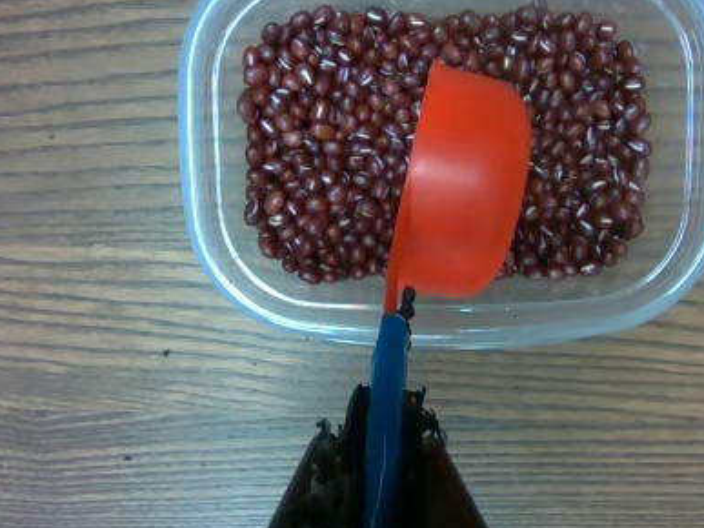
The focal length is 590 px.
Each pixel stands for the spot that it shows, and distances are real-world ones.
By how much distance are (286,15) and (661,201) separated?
135 mm

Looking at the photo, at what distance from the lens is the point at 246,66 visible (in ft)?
0.614

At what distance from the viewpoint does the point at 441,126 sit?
137mm

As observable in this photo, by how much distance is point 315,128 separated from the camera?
0.641 feet

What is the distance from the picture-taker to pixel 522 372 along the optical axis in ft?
0.812

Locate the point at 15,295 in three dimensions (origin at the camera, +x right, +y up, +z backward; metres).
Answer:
(-0.143, -0.013, -0.262)

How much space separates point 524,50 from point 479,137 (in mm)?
77

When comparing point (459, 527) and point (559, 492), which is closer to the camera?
point (459, 527)

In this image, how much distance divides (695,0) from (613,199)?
6.4 centimetres

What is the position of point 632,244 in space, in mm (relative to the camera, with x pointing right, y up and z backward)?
(96, 7, -195)

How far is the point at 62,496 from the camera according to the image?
0.895 feet

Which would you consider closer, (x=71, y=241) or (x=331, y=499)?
(x=331, y=499)

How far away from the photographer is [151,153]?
0.817 ft

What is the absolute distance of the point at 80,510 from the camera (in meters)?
0.273

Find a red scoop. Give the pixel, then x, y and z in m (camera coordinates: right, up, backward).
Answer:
[461, 190], at (0.025, 0.017, -0.134)

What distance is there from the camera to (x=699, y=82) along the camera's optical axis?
163 millimetres

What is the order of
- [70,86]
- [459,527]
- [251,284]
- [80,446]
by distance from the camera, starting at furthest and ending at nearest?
[80,446] > [70,86] > [251,284] > [459,527]

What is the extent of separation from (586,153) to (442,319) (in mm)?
79
